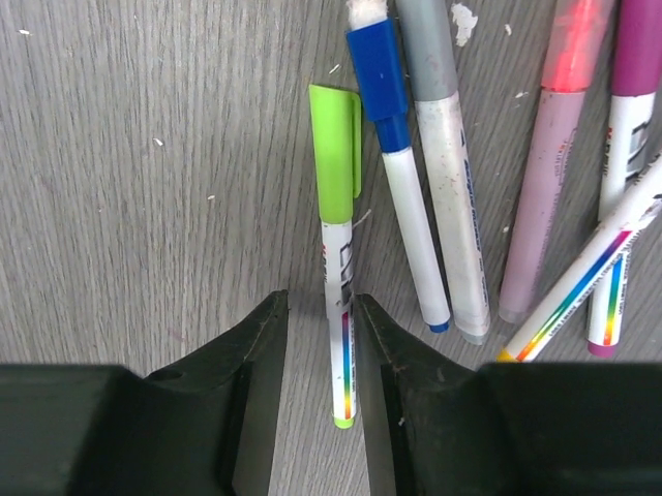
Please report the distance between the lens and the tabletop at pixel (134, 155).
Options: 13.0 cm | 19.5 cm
13.0 cm

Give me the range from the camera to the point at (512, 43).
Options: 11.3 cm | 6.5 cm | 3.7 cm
11.3 cm

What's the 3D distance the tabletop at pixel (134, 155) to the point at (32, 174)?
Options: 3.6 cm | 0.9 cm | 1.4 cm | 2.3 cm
3.6 cm

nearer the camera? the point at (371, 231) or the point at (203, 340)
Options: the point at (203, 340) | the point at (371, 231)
the point at (371, 231)

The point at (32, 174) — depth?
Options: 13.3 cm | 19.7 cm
13.3 cm

